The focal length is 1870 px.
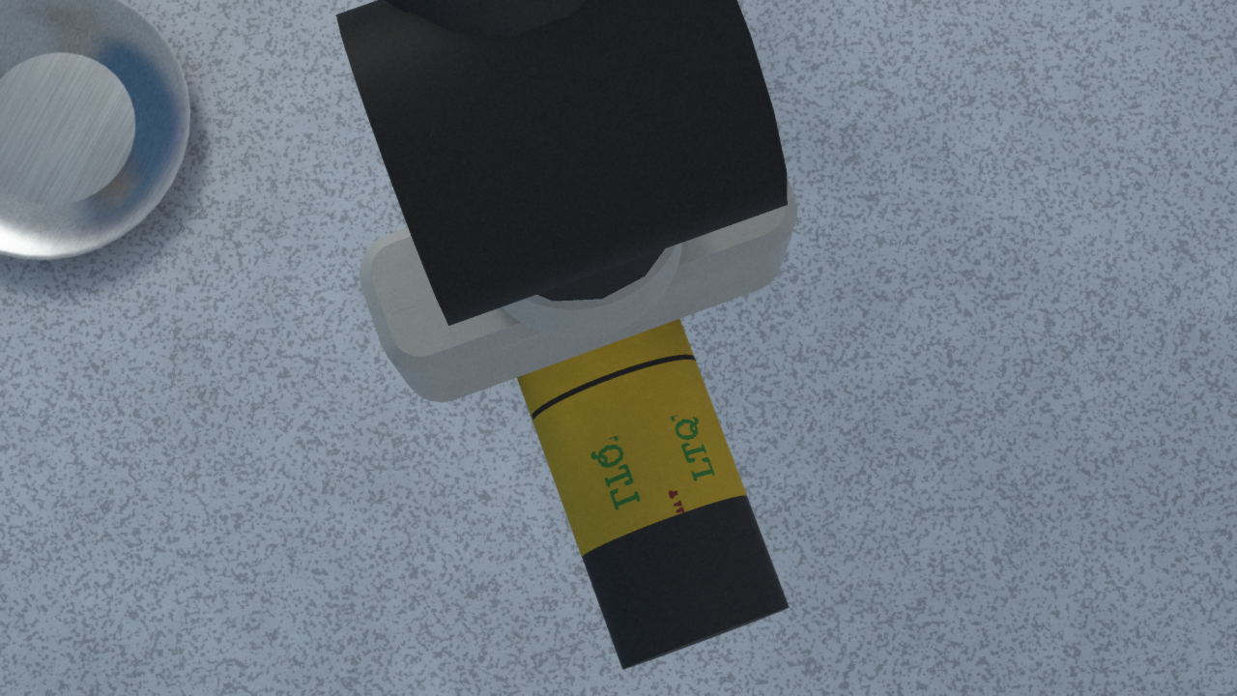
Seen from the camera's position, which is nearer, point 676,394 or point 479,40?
point 479,40

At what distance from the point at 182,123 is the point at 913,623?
0.470m

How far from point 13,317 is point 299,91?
196mm

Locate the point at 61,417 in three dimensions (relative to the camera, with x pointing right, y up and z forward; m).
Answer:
(-0.297, -0.037, 0.995)

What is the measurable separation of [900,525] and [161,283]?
16.32 inches

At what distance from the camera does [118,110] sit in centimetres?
101.7

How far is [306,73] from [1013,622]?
1.572ft

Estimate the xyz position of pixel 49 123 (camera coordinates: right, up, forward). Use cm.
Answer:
(-30.9, 12.2, 101.7)

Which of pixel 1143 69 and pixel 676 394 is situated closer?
pixel 676 394

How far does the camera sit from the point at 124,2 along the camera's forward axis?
3.317 feet

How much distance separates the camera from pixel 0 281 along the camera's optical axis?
1.007 metres

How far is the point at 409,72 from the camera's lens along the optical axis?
382 mm

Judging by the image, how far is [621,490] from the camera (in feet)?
2.004

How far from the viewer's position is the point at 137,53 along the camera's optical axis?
1.013 meters

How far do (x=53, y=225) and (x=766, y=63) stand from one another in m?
0.395

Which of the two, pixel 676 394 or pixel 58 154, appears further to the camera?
pixel 58 154

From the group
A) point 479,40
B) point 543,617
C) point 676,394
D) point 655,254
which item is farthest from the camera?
point 543,617

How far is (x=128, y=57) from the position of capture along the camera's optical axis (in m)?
1.016

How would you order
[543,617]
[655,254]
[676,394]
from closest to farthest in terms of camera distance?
[655,254] → [676,394] → [543,617]

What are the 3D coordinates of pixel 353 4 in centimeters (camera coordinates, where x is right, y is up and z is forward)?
(-14.6, 18.9, 103.0)

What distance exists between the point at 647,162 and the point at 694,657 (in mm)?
618

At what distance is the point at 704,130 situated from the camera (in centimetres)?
38.6

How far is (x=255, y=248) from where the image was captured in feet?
3.308
